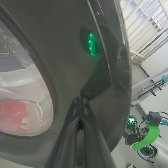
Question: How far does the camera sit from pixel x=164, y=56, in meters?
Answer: ~2.286 meters

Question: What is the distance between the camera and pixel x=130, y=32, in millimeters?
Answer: ~2018 millimeters

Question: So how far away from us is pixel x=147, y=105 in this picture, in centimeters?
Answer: ~139.0 centimeters

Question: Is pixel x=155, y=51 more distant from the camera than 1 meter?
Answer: Yes

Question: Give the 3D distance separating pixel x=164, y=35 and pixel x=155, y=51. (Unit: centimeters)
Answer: ~33.3 centimeters

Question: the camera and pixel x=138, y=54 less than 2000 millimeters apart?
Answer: No

